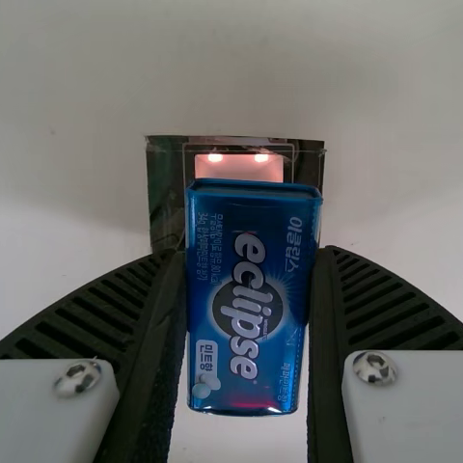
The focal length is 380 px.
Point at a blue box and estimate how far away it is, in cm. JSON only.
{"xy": [252, 231], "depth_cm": 11.0}
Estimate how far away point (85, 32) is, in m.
0.13
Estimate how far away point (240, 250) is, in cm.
11.1
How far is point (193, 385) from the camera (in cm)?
12.2
